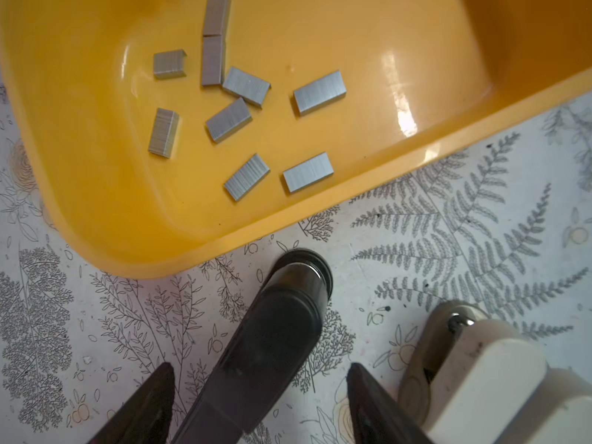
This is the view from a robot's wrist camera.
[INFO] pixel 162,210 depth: 0.151 m
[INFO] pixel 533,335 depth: 0.146 m
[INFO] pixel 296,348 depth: 0.090 m
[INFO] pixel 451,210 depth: 0.150 m
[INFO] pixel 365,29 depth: 0.150 m
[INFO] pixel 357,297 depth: 0.151 m
